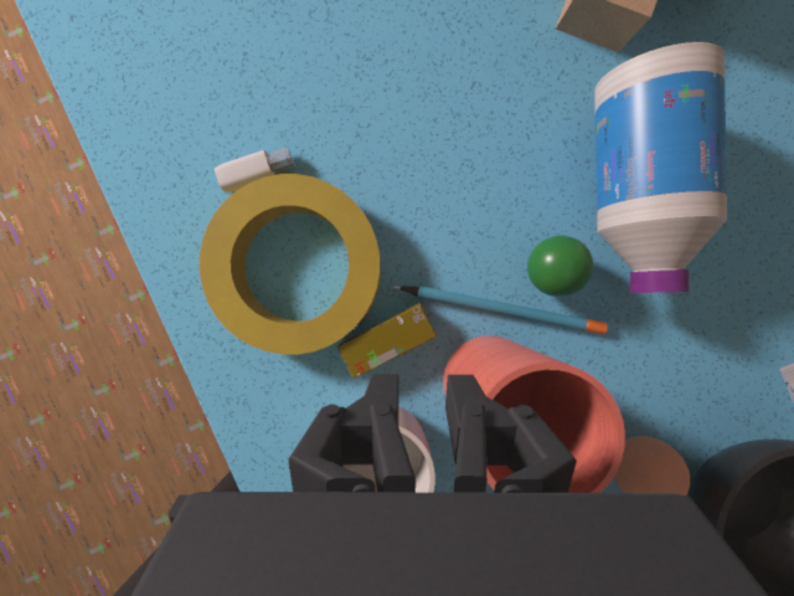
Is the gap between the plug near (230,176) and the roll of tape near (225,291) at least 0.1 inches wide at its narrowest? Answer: Yes
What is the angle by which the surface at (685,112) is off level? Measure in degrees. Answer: About 11°
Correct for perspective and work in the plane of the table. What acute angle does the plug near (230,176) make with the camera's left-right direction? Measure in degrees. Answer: About 18°
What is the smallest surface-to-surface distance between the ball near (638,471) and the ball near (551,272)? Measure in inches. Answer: About 4.1 inches
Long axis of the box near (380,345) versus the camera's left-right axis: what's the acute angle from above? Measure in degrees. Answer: About 27°
